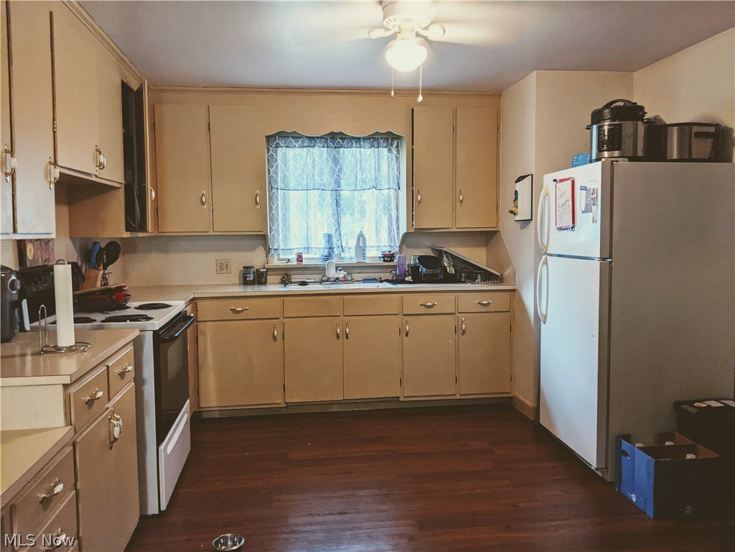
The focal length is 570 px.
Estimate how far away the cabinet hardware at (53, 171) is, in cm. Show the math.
Endpoints: (52, 160), (52, 189)
Physical size ≈ 11.9 cm
Size in pixels = 189 - 160 = 29 px
Distance from the camera = focal length · physical size / size in pixels = 570 · 11.9 / 29 = 233.9 cm
